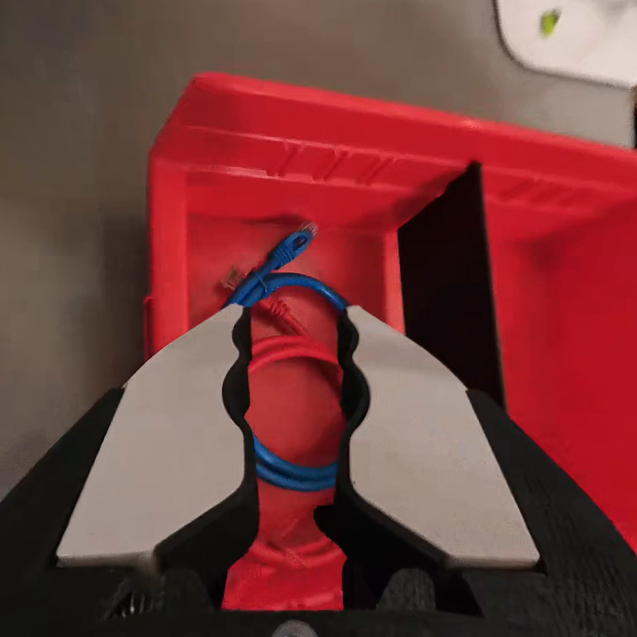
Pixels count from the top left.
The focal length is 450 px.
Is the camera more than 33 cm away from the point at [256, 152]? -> no
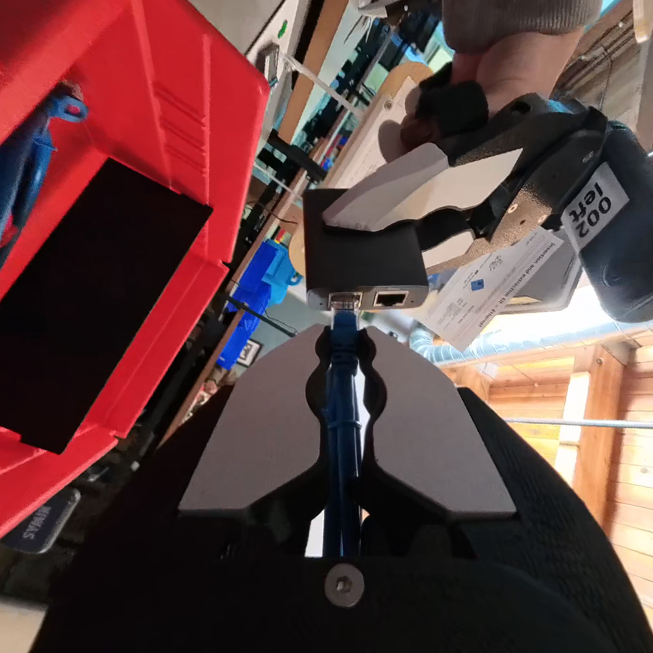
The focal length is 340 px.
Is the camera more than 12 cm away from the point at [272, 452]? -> no
